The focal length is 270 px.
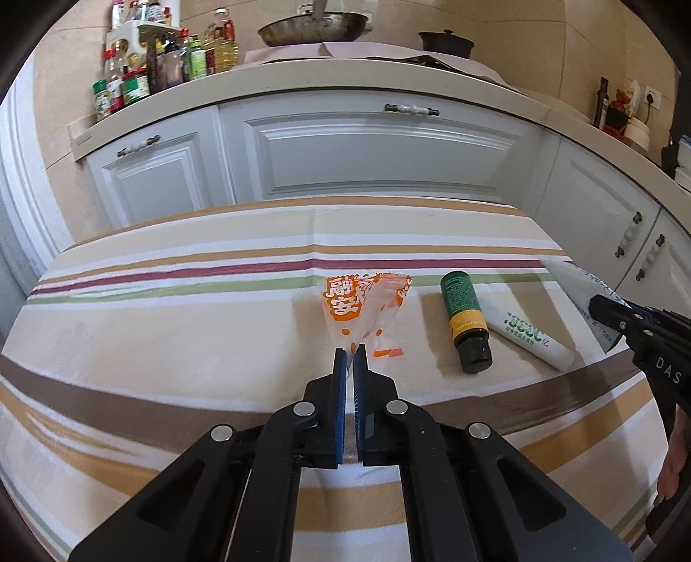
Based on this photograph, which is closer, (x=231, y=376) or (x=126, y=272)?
(x=231, y=376)

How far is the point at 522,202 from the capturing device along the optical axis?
658mm

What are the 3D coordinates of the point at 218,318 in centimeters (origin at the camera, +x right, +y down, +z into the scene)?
(-9.1, 2.0, 16.9)

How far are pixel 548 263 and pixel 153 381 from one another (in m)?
0.30

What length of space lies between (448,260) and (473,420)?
0.14 m

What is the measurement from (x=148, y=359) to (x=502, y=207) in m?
0.42

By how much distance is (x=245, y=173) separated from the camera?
513 mm

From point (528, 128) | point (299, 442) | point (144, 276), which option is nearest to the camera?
point (299, 442)

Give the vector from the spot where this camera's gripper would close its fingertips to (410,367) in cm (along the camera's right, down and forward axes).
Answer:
(3.6, 1.0, 1.7)

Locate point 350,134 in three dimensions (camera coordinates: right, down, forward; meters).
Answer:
(0.003, -0.325, 0.485)

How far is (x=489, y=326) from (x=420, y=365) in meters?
0.06

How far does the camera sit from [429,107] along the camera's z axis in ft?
1.48

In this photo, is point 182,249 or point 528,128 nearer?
point 182,249

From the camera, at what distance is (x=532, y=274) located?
209 millimetres

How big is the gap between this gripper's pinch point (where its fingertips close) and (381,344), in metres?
0.03

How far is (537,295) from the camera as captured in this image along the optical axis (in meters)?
0.19

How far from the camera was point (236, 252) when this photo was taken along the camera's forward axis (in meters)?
0.22

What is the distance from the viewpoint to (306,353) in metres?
0.15

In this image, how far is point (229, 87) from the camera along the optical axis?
0.35m

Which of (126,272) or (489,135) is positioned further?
(489,135)

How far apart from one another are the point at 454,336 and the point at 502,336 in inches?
1.84

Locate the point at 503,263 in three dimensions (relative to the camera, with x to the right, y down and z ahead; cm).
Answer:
(14.5, -2.5, 21.9)

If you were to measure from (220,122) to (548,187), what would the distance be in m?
0.82

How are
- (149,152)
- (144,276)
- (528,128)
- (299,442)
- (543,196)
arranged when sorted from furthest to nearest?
(543,196), (528,128), (149,152), (144,276), (299,442)

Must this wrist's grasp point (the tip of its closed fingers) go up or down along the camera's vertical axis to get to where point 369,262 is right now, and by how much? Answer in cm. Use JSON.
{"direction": "up", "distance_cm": 5.7}

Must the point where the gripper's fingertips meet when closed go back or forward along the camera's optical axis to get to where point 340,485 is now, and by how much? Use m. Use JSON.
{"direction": "back", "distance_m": 0.030}

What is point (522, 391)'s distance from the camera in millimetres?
132
